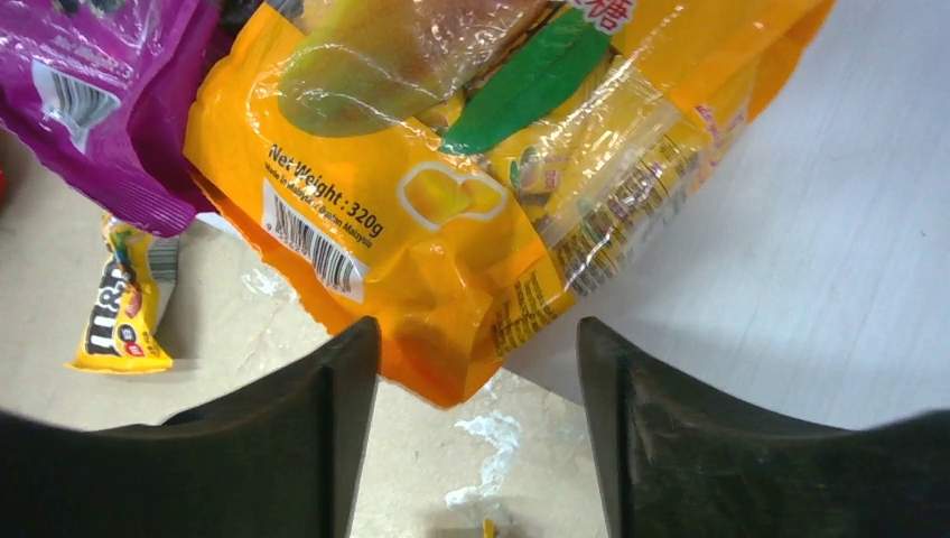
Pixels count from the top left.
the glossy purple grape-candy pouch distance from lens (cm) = 17.6
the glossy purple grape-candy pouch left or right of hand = left
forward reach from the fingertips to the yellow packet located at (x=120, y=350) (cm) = 5.6
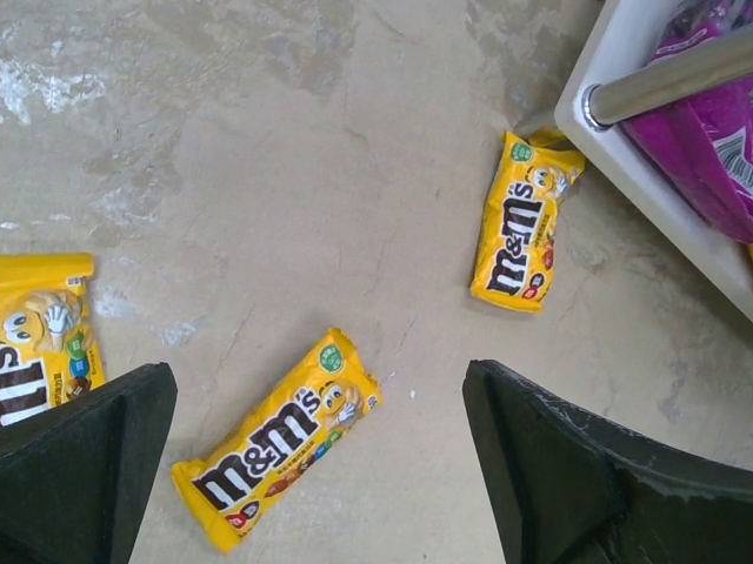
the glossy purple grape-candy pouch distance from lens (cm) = 30.0
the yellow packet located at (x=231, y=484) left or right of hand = left
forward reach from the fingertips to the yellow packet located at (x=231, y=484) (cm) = 1.9
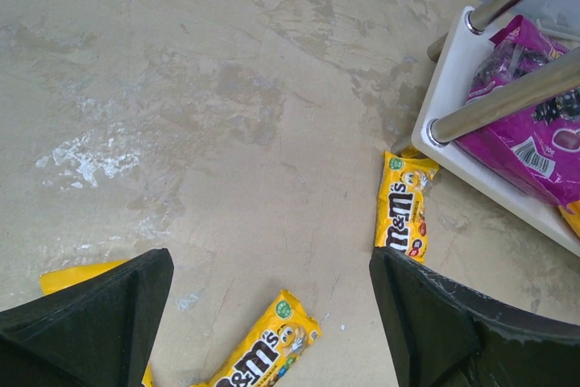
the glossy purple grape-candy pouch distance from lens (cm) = 33.4
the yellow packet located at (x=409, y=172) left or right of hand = right
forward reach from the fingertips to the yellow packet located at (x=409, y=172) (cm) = 18.8
